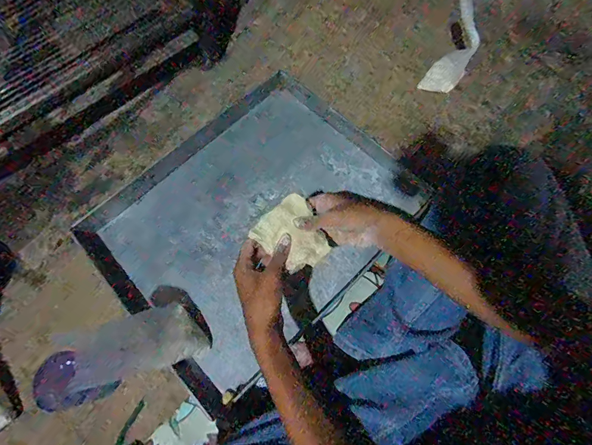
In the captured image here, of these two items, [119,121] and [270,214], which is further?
[119,121]

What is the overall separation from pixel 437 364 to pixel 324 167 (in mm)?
394

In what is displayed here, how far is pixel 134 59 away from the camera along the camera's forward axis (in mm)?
712

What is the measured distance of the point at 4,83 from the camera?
24.90 inches

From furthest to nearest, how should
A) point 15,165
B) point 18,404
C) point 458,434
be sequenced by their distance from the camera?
point 15,165 → point 18,404 → point 458,434

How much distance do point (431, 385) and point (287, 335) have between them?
22.2 centimetres

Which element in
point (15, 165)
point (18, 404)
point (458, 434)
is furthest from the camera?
point (15, 165)

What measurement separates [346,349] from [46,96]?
0.69m

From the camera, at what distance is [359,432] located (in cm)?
44.2

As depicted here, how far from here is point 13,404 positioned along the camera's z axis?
0.56m

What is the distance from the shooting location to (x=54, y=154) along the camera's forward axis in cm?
69.2

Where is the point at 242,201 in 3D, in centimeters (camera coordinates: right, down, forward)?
(-10.0, -3.9, 67.9)

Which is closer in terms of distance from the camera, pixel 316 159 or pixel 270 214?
pixel 270 214

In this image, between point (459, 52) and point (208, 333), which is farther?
point (459, 52)

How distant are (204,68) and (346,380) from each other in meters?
0.67

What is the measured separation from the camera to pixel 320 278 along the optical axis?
2.038ft

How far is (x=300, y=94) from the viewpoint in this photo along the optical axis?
0.74m

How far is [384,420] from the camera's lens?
0.45 meters

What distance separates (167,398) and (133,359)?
82mm

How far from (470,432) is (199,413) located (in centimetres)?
37.6

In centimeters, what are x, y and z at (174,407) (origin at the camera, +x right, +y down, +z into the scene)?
(-18.5, 28.0, 54.8)

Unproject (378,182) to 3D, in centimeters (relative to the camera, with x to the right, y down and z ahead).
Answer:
(15.6, -7.5, 68.5)

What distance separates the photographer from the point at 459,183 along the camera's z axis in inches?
24.34
